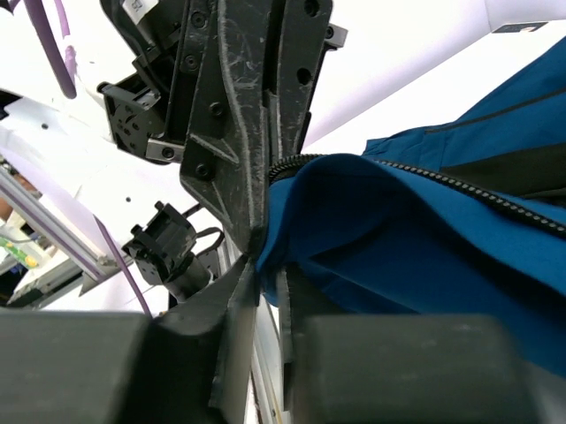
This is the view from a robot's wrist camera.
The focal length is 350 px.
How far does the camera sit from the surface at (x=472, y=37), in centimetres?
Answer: 78.5 centimetres.
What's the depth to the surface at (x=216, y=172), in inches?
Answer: 6.8 inches.
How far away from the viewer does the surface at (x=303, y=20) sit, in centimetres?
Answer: 15.3 centimetres.
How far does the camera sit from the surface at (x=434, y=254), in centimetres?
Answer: 14.0 centimetres.
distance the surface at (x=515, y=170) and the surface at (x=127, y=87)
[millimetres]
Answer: 372 millimetres.
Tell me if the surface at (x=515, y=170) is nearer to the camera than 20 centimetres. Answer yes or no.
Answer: No.
